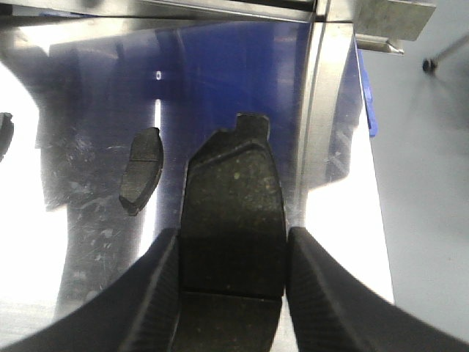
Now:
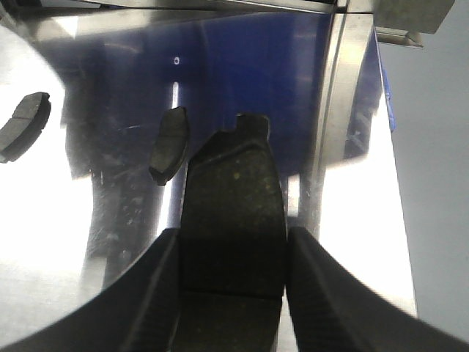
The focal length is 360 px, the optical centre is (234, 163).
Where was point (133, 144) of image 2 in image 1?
[102, 169]
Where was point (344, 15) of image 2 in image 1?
[323, 24]
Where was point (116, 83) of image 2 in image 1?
[85, 101]
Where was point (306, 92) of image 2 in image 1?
[285, 108]
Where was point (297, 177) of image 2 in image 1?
hidden
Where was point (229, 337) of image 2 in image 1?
moved
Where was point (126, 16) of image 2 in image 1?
[96, 25]
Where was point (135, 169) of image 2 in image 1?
[105, 198]
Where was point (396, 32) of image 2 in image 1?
[376, 39]
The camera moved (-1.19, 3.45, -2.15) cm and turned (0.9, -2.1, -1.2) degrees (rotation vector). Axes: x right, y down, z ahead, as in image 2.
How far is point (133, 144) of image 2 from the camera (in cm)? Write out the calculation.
Same point in image 1: (102, 169)
Lens distortion: small
With the camera's turn undone = (102, 169) rotated by (-0.9, 2.1, 1.2) degrees = (117, 172)
Disparity in y = 172 - 144 = 28 px
Pixels from centre = 172 - 163 = 9 px
Depth = (focal length * move down - pixels from centre * move ahead) / disparity = (360 * 3.45 - 9 * (-2.15)) / 28 = (1242 - (-19.35)) / 28 = 1261.35 / 28 = 45.0 cm
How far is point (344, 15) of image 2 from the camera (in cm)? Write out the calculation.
Same point in image 1: (323, 24)
Lens distortion: small
With the camera's turn undone = (323, 24) rotated by (-0.9, 2.1, 1.2) degrees = (339, 31)
Disparity in y = 31 - 15 = 16 px
Pixels from centre = 31 - 163 = -132 px
Depth = (focal length * move down - pixels from centre * move ahead) / disparity = (360 * 3.45 - (-132) * (-2.15)) / 16 = (1242 - 283.8) / 16 = 958.2 / 16 = 59.9 cm
